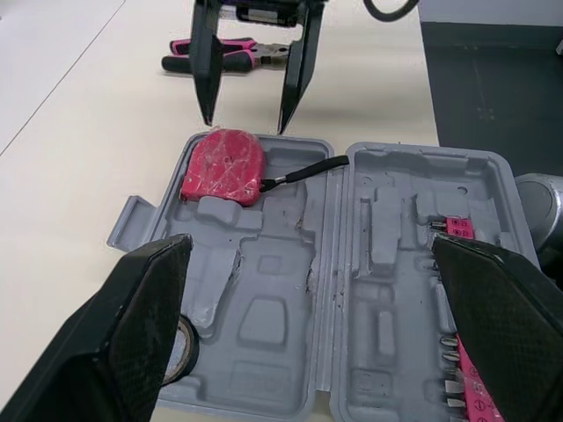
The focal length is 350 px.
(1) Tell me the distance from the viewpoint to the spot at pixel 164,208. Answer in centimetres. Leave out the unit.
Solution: 24.7
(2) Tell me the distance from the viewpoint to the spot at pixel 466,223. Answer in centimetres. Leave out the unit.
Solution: 22.8
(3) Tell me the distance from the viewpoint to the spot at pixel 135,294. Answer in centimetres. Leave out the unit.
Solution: 6.4
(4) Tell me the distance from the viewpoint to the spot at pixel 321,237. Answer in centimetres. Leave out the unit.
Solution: 23.2
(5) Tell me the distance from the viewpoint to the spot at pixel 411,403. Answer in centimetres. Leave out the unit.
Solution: 18.3
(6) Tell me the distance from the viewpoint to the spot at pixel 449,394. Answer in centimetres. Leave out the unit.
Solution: 18.4
